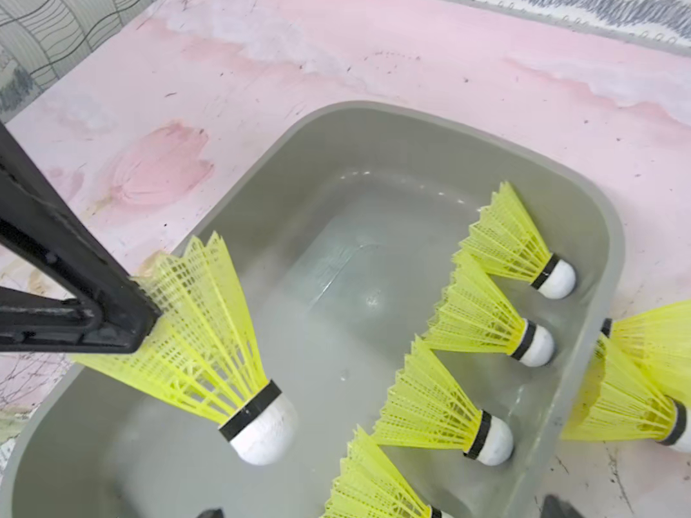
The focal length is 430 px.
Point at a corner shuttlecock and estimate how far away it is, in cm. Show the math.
Pixel: (432, 417)
Edges: (390, 388), (512, 436)
Span in pixels = sqrt((512 - 390)^2 + (436 - 388)^2) = 131 px
Actual span: about 7.6 cm
Depth = focal length * actual span / span in pixels = 430 * 7.6 / 131 = 24.9 cm
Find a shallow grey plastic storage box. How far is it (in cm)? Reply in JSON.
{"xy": [345, 218], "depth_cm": 36.5}
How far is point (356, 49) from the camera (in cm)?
47.9
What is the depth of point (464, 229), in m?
0.338
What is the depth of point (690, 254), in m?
0.306
